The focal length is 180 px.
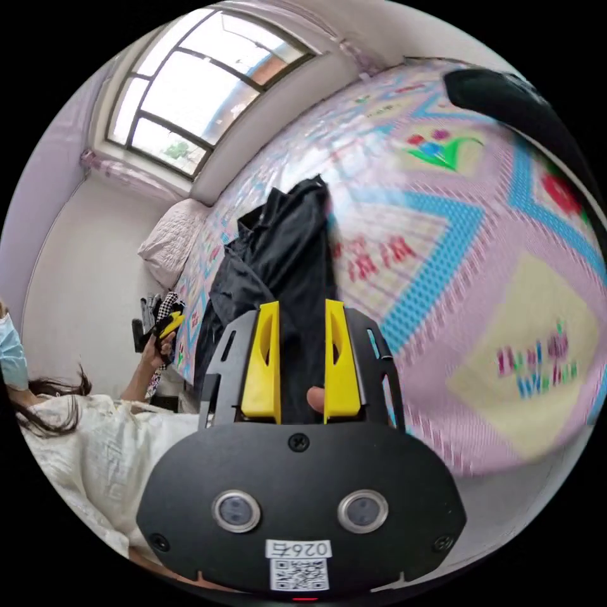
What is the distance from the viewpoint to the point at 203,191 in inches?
76.75

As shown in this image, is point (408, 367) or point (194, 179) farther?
point (194, 179)

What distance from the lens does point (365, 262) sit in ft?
0.994

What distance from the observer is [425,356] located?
0.196 meters

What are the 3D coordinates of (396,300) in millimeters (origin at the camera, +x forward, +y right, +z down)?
(245, 140, -11)

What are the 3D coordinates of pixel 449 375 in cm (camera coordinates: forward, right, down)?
(16.7, 18.1, 8.3)

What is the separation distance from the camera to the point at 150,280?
2057 millimetres

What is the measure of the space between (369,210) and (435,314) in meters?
0.251

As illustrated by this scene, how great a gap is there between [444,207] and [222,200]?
211.6cm

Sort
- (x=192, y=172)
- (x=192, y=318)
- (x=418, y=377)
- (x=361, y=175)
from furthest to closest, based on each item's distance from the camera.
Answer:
(x=192, y=172), (x=192, y=318), (x=361, y=175), (x=418, y=377)

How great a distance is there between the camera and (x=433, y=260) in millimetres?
220

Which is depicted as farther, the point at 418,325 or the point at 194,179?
the point at 194,179

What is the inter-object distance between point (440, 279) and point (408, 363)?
0.417 ft

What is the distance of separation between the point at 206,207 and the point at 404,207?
2.745 meters

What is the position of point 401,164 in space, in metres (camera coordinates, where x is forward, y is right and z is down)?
(0.300, 0.231, -0.336)

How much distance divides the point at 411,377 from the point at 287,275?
12.77 inches

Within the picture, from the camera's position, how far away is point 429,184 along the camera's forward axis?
245mm

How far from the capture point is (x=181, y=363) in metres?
0.905

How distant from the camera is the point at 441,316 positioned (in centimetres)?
19.5

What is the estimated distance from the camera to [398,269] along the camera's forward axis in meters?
0.257

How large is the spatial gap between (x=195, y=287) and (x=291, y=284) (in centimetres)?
104.4

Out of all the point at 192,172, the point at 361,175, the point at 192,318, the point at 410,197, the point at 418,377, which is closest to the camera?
the point at 418,377
